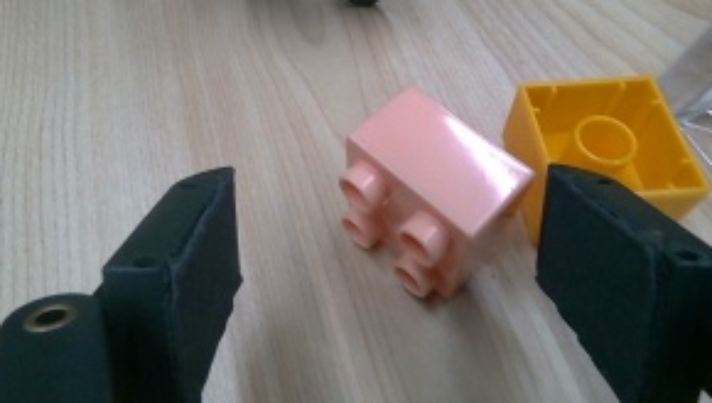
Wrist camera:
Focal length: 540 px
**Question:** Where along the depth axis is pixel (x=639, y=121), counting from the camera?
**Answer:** Looks like 0.121 meters.

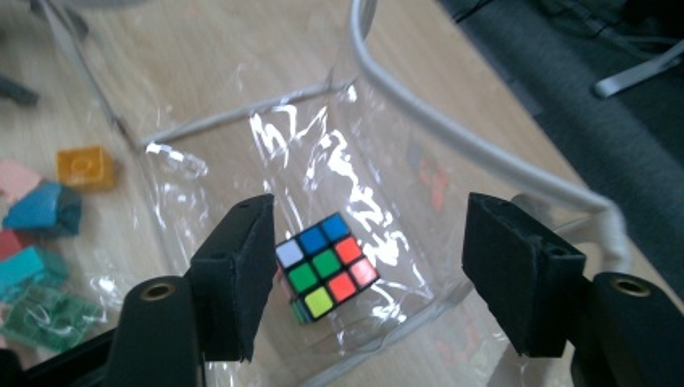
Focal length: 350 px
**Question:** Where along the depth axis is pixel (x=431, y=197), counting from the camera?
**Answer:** Looks like 0.337 meters.

